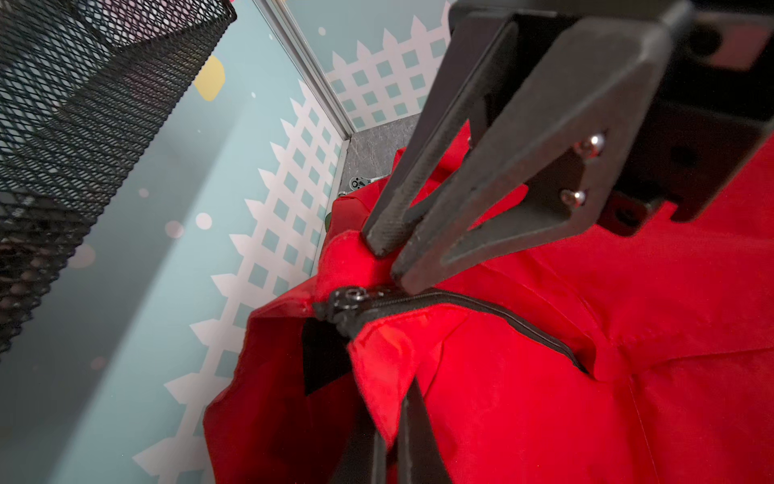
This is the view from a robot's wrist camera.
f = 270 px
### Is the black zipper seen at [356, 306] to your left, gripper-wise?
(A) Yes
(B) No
A

